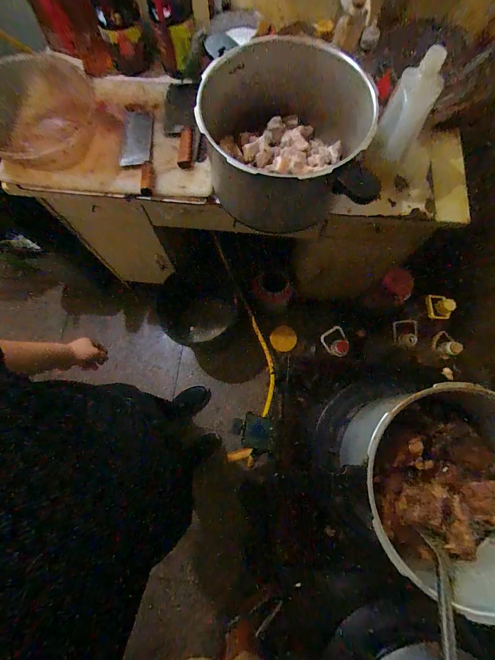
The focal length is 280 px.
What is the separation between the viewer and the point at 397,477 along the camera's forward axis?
0.551 metres

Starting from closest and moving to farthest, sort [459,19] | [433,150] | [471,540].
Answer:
[471,540] → [459,19] → [433,150]

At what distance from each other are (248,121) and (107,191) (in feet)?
1.299

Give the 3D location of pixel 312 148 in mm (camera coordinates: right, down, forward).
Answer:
(166, -461, 720)

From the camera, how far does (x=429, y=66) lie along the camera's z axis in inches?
20.47

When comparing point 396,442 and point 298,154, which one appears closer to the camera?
point 396,442

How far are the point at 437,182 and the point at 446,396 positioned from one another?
0.580 m

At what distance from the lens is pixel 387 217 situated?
74.6 centimetres

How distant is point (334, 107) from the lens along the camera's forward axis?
2.245ft

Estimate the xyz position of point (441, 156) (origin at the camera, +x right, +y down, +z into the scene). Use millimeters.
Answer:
(531, -477, 778)

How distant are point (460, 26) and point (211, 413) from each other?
1393mm

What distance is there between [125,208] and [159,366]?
83.6 cm

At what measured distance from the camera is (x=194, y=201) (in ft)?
2.406

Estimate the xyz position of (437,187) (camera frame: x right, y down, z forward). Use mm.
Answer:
(517, -389, 772)

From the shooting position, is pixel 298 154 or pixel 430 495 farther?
pixel 298 154

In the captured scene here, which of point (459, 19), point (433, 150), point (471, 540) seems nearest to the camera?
point (471, 540)

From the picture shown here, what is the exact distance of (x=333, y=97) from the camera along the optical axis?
65.5 cm

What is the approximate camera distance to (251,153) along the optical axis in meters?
0.679

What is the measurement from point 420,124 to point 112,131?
2.432ft

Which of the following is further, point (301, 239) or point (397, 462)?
point (301, 239)

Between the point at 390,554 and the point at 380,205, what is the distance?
740 millimetres

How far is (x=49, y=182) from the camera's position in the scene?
722 mm

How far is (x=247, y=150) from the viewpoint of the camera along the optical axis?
0.673m
